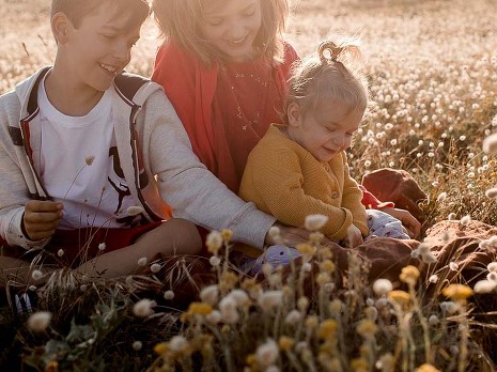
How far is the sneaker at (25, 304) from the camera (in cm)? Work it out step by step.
Edges: (25, 289), (25, 316)
Physical size across the line of sight ≈ 3.8 cm
Size in pixels = 316 − 289 = 27 px
Focal length ≈ 770 px
Depth = focal length × physical size / size in pixels = 770 × 3.8 / 27 = 108.4 cm
